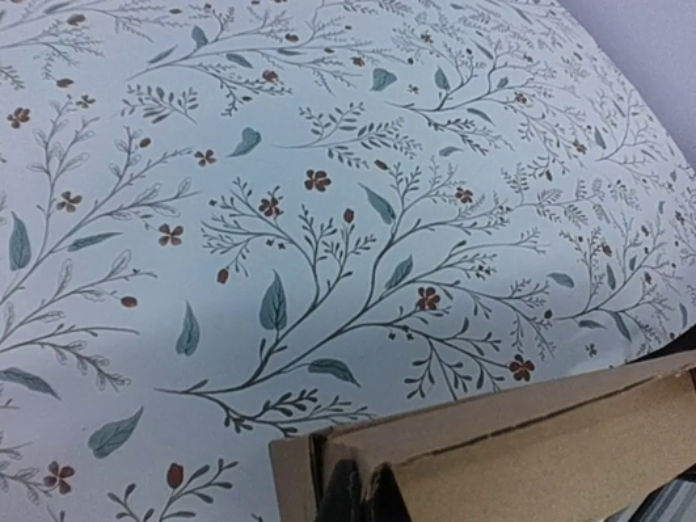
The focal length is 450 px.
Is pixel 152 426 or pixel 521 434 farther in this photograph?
pixel 152 426

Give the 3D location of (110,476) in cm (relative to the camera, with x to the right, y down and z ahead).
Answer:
(-10.5, 9.5, 16.3)

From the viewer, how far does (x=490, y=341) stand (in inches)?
10.05

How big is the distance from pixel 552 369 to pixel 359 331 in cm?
13.1

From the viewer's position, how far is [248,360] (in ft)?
0.681

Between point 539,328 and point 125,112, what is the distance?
298 millimetres

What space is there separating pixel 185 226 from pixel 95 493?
0.141 metres

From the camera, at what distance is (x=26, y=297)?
0.182m

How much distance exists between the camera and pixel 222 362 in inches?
7.97

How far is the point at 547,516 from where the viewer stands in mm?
118

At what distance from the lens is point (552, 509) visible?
118 mm

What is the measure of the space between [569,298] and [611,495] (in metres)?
0.186

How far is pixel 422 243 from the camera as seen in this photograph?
270 mm

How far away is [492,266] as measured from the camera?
280 millimetres

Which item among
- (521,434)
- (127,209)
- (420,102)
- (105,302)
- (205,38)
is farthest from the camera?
(420,102)

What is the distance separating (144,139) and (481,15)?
1.328 feet

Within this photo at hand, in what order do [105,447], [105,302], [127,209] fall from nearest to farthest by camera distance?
[105,447]
[105,302]
[127,209]

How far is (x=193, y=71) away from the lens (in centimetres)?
27.5

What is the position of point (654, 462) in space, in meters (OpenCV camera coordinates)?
(0.119, 0.080, 0.134)

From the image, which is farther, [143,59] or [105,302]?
[143,59]

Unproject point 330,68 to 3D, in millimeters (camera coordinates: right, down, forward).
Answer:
(-14, -145, 318)

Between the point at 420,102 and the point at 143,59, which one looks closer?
the point at 143,59

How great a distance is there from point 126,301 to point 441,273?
6.96 inches
